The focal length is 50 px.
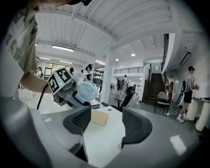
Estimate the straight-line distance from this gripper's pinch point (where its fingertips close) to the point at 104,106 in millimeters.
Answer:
1948

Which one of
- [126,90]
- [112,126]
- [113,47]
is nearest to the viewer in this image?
[112,126]

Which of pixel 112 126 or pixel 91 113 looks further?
pixel 91 113

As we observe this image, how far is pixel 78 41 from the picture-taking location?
1779 mm

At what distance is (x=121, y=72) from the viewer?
6.80m

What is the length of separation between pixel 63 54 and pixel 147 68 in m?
6.73

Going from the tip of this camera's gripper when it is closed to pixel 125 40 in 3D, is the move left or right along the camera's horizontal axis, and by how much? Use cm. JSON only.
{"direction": "right", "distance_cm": 66.7}

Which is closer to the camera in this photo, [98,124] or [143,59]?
[98,124]

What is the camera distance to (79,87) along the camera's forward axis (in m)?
0.15

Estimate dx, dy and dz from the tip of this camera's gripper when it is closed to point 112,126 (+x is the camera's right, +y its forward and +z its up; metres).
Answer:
(0.066, 0.234, -0.334)

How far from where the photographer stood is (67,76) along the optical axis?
0.513 ft

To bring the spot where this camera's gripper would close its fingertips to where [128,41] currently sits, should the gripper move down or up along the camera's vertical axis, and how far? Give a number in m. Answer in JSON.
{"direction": "up", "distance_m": 1.460}

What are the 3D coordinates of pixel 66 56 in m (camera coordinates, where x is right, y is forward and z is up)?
(-3.344, 3.177, 2.218)

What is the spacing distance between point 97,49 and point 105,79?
1.95 meters

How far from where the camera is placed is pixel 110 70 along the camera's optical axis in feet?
6.18

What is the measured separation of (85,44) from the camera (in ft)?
6.77

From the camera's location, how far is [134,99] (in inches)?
112.44

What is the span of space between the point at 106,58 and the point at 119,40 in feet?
2.80

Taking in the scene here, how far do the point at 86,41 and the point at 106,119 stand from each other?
2.85 m

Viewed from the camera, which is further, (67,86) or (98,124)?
(98,124)

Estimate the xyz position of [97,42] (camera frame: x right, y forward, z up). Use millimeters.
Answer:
(-404, 1918, 1842)

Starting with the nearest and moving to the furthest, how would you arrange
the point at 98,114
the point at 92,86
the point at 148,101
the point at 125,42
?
the point at 92,86 → the point at 98,114 → the point at 125,42 → the point at 148,101

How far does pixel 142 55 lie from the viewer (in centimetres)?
495.4

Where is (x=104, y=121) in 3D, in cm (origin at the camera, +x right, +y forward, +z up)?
(-1.2, 35.4, -33.1)

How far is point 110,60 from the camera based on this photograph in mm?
1837

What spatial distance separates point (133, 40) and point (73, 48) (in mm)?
3035

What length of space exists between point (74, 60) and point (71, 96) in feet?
16.74
